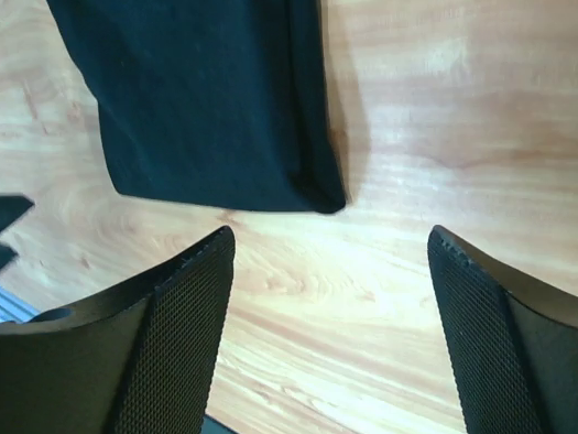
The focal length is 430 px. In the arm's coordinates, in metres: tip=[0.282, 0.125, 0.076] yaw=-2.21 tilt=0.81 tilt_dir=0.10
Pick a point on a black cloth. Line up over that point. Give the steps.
Black cloth: at (187, 15)
Where the gripper would land: (412, 189)
Offset right in the picture ~ -0.125 m
Offset up in the picture ~ 0.080 m
Picture right, in the arm's axes = (cos(yaw), sin(yaw)) = (cos(-2.21), sin(-2.21)) = (-0.597, -0.803)
Picture up, in the arm's axes = (-sin(yaw), cos(yaw)) = (0.803, -0.597)
Move = offset right * picture right + offset up * picture up = -0.125 * (-0.597, -0.803) + 0.080 * (0.803, -0.597) = (0.139, 0.053) m
Goal = tip + move = (0.282, 0.125) + (0.139, 0.053) = (0.421, 0.178) m
Distance to move = sqrt(0.139**2 + 0.053**2) = 0.149 m
Lined up to begin with (within 0.02 m)? 0.149 >= 0.02, so no
